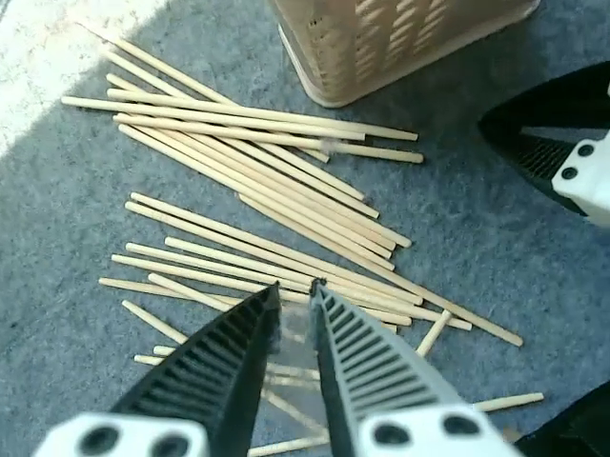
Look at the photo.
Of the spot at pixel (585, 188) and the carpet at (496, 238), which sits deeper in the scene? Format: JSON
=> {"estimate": "carpet at (496, 238)"}
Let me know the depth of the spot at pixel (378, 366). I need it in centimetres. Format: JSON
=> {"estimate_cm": 9.4}
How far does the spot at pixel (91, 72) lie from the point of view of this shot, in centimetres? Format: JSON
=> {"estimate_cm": 28.6}
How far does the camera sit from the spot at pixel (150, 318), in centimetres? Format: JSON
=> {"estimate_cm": 28.3}
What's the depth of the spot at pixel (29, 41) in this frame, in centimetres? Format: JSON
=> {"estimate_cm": 29.3}
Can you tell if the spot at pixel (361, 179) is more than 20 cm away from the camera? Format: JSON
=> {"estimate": true}
